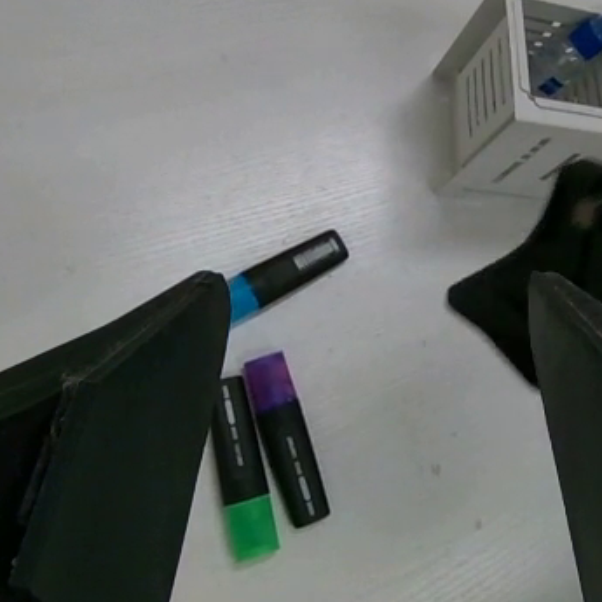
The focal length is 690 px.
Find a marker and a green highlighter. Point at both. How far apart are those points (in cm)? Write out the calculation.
Marker: at (283, 431), depth ≈ 41.5 cm
Green highlighter: at (245, 489), depth ≈ 39.6 cm
Gap in the image plane ≈ 3.4 cm
Depth gap = 41.5 - 39.6 = 1.9 cm
Straight-line distance = sqrt(gap in the image plane^2 + depth gap^2) = sqrt(3.4^2 + 1.9^2) = 3.9 cm
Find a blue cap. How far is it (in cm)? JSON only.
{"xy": [594, 34], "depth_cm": 45.1}
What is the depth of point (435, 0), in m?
0.578
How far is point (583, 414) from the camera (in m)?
0.103
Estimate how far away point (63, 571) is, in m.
0.078
